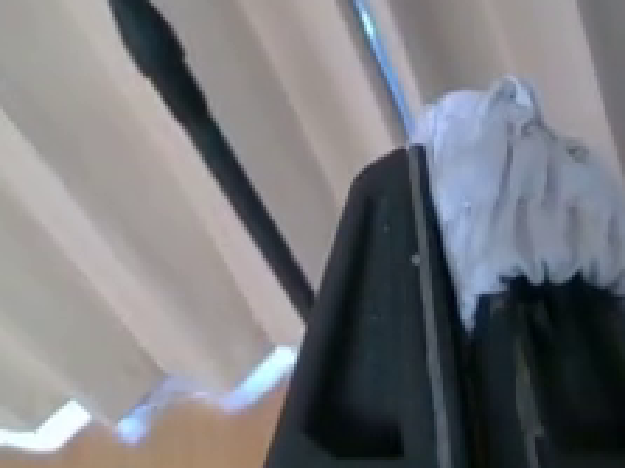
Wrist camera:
### Which has more distance from the camera: the spot at (105, 326) or the spot at (595, 43)?
the spot at (105, 326)

### Which has more distance from the camera: the spot at (262, 102) or the spot at (183, 334)?
the spot at (183, 334)

### Which has more distance from the camera: the spot at (23, 292) or the spot at (88, 26)?
the spot at (23, 292)

### What is the depth value of the spot at (35, 102)?
88.1 cm

